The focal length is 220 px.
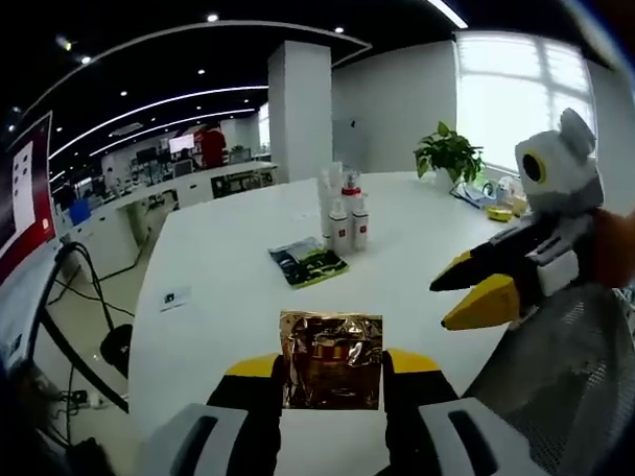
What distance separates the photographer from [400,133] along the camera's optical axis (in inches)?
102.12

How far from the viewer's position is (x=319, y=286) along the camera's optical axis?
370 mm

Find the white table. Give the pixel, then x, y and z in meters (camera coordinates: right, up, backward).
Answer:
(236,251), at (-0.195, -0.029, -0.506)

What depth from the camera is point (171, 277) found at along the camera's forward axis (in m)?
0.410

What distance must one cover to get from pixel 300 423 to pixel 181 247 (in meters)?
0.555

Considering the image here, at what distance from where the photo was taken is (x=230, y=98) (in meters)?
4.875

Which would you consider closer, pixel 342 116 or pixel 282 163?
pixel 282 163

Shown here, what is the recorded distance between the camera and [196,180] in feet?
7.015

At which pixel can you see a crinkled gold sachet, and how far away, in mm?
(331, 359), 112 mm

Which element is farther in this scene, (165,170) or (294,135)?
(165,170)

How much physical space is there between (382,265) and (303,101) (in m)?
2.754

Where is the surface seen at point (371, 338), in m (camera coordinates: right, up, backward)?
(0.031, -0.058, -0.116)

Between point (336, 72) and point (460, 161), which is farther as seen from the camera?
point (336, 72)

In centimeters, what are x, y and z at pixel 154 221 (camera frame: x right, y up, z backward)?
(-307.9, 36.5, -331.5)

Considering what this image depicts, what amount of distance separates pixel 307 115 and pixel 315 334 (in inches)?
116.63

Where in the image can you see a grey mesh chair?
(555, 375)

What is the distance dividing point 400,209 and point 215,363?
28.14 inches

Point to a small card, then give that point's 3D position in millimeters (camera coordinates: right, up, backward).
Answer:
(174, 296), at (-276, -107, -349)

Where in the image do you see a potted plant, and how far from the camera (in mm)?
(447, 151), 910 mm

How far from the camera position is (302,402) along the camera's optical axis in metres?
0.100

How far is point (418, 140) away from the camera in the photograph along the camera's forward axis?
7.910 ft

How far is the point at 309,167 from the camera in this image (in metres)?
2.873
